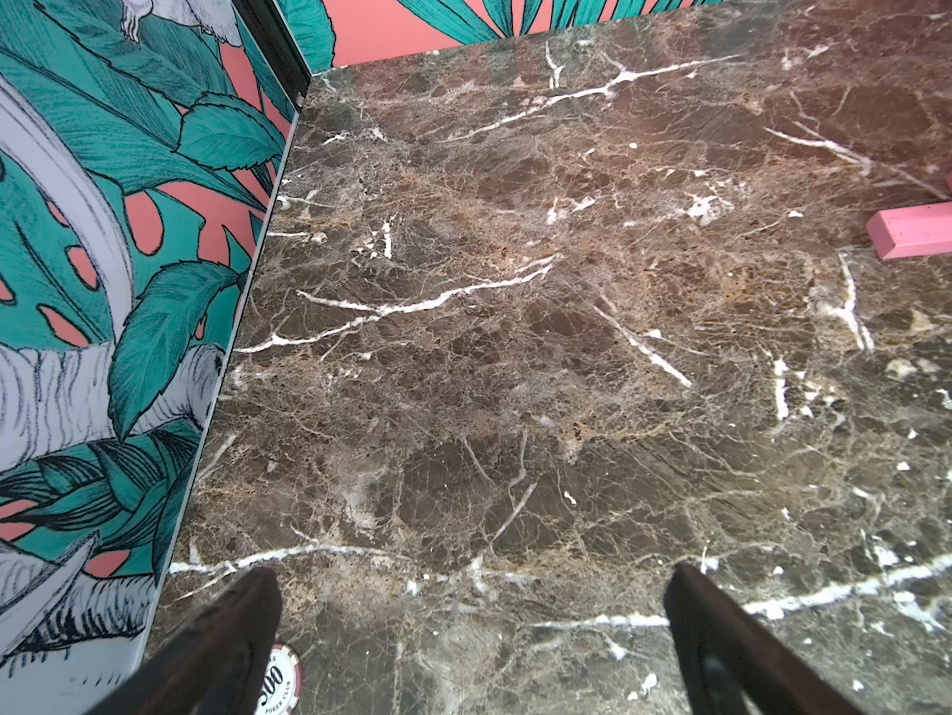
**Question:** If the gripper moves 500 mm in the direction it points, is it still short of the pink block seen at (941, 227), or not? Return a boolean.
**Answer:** false

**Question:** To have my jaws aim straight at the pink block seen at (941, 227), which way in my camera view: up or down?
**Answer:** up

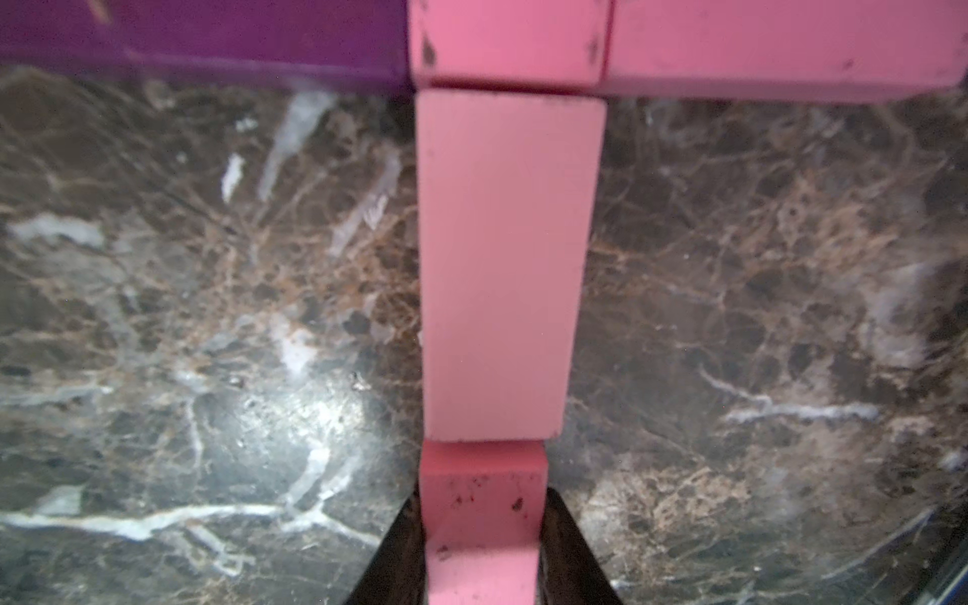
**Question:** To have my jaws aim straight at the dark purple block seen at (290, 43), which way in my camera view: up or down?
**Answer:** up

